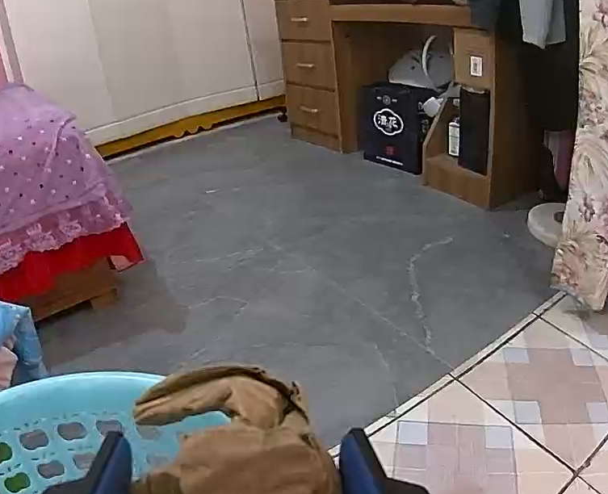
farther from camera: the surface at (476, 192) or the surface at (114, 219)?
=> The surface at (476, 192)
depth check: the surface at (234, 183) vs the surface at (484, 439), which is farther
=> The surface at (234, 183)
From the camera's point of view, is the surface at (19, 376) more than 1 m away?
=> No
